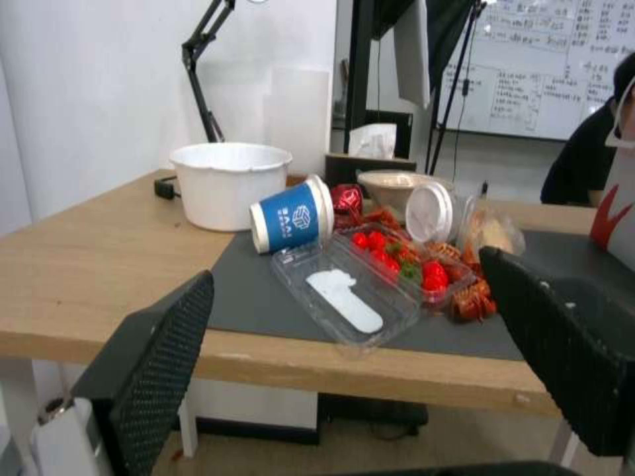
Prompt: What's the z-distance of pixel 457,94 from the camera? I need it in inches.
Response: About 97.5 inches.

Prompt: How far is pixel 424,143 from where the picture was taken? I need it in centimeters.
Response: About 273.7 centimeters.

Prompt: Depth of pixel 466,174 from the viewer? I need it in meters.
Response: About 2.898 meters.

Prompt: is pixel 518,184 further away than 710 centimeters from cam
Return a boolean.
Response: False

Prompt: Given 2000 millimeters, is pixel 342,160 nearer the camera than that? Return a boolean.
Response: True

